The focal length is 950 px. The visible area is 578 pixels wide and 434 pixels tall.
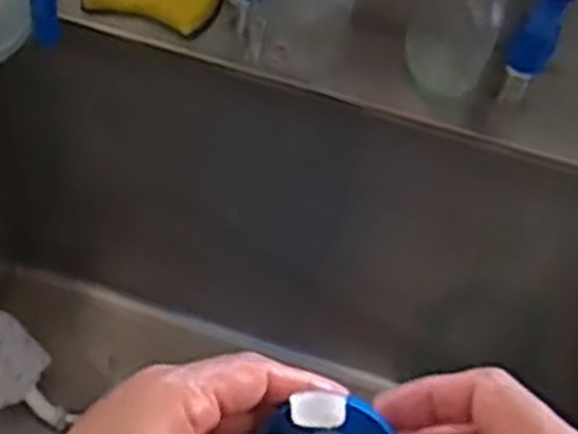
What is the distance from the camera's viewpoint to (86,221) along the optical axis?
40.45 inches

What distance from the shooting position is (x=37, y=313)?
1023 mm

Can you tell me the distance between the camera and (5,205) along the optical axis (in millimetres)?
943

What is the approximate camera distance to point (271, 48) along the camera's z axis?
2.261ft

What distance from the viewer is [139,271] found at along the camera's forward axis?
1120 millimetres
